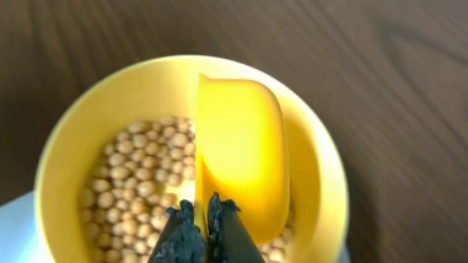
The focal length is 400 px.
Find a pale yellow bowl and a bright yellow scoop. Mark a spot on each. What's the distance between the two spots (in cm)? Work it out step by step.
Pale yellow bowl: pixel (148, 92), depth ~ 18.4 cm
Bright yellow scoop: pixel (240, 144), depth ~ 12.2 cm
Offset in the image plane ~ 3.9 cm
Depth offset = 18.4 - 12.2 = 6.2 cm
Total distance = sqrt(offset in the image plane**2 + depth offset**2) = sqrt(3.9**2 + 6.2**2) = 7.3 cm
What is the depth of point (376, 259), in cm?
22.1
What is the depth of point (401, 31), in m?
0.321
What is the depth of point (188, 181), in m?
0.186
